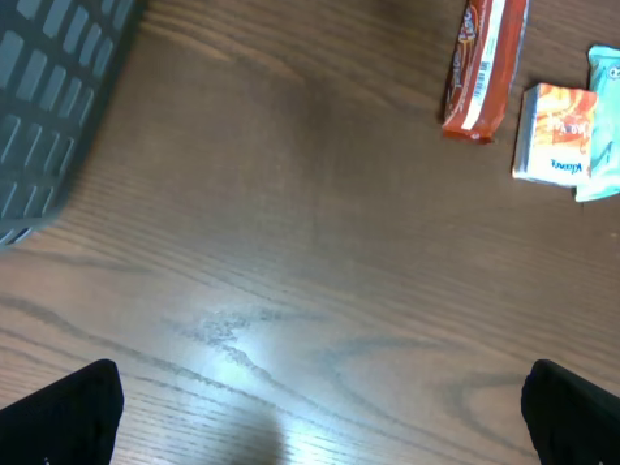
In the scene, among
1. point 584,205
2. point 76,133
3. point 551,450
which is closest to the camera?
point 551,450

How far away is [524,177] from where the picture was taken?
34.3 cm

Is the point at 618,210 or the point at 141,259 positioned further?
the point at 618,210

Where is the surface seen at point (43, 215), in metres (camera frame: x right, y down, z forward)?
(-0.193, -0.012, 0.309)

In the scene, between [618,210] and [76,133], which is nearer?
[76,133]

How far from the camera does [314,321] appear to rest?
0.346 m

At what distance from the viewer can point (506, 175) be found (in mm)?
355

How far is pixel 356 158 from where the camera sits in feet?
1.137

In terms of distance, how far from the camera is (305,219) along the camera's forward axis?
345 mm

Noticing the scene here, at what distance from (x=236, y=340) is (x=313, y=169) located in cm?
15.1

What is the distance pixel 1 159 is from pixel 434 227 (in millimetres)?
297

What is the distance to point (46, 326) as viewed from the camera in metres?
0.333

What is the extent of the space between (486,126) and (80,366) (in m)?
0.370

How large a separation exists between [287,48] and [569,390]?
32.7 cm

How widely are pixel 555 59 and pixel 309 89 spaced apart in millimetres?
217

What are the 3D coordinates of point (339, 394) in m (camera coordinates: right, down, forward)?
(0.024, 0.133, 0.347)

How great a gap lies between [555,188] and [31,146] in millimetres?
391

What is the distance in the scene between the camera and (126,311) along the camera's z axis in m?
0.337

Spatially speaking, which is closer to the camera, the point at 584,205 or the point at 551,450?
the point at 551,450

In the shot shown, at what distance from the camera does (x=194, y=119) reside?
339 millimetres

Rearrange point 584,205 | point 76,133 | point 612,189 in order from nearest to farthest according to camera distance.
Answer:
point 76,133, point 612,189, point 584,205

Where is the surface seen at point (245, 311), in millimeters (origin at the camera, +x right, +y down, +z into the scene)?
(-52, 64, 342)

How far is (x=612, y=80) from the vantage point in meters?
0.322
